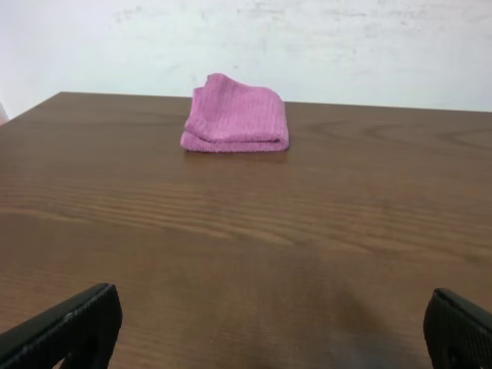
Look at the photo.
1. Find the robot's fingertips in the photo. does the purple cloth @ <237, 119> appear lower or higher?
higher
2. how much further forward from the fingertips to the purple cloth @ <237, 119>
40.7 cm
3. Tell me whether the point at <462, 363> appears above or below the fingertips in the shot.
below
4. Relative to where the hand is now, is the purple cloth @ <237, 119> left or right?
left
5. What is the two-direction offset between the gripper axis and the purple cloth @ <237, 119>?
4.8 cm to the left and 5.6 cm down
